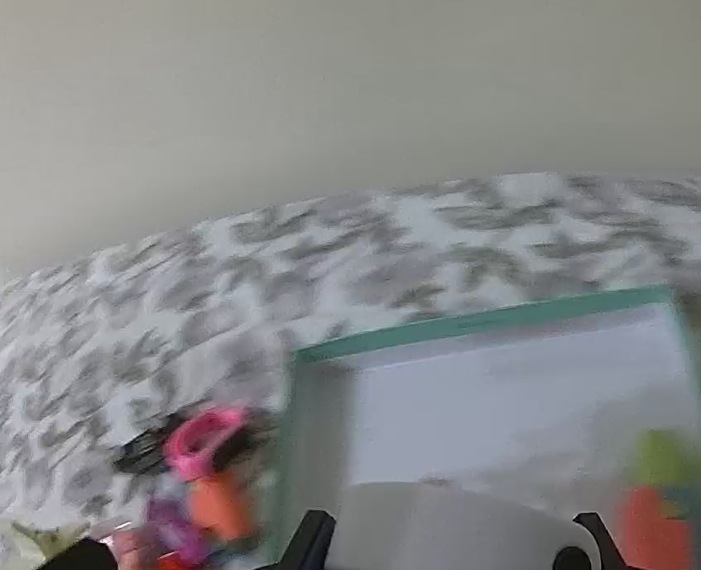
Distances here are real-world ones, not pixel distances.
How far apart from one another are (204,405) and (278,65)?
28.7 centimetres

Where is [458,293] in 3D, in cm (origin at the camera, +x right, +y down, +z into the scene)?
(7.2, 0.5, 34.0)

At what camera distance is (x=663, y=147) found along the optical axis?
351mm

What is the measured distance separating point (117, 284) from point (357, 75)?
1.113 ft

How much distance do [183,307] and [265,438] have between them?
18.3 cm

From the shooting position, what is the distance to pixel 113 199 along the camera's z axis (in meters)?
0.586

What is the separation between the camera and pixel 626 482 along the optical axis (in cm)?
21.3

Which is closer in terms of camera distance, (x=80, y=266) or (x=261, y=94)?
(x=261, y=94)

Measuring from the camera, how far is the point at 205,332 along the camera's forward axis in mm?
416

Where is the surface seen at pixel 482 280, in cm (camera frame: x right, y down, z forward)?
(8.9, -0.4, 34.0)

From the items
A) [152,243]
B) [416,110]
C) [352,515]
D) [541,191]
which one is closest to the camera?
[352,515]

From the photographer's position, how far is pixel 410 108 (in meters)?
0.413

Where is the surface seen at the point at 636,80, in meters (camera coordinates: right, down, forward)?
(0.208, -0.171, 0.330)

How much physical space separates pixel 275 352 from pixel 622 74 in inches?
13.25

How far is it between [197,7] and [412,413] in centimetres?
38.3

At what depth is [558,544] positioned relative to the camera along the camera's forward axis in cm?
7.7

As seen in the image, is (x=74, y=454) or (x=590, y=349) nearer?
(x=590, y=349)

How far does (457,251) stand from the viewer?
0.366 metres

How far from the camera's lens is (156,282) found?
1.640 feet

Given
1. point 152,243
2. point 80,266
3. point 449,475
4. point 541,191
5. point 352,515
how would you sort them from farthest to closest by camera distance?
point 80,266
point 152,243
point 541,191
point 449,475
point 352,515

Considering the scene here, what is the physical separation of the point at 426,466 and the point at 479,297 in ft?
0.401

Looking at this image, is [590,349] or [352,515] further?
[590,349]

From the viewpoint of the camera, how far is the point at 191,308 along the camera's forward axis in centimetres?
44.7
